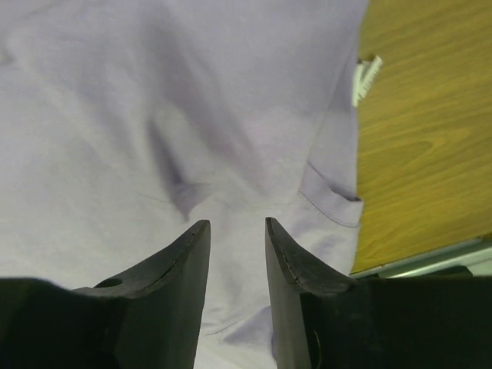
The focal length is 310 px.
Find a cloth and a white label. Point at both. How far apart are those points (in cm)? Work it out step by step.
Cloth: pixel (154, 101), depth ~ 19.7 cm
White label: pixel (367, 77), depth ~ 20.1 cm
Difference in the image plane ~ 14.1 cm
Depth difference = 20.1 - 19.7 = 0.4 cm
Straight-line distance = sqrt(difference in the image plane**2 + depth difference**2) = sqrt(14.1**2 + 0.4**2) = 14.1 cm
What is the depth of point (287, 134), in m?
0.216
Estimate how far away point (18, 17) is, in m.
0.166
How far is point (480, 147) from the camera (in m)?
0.237
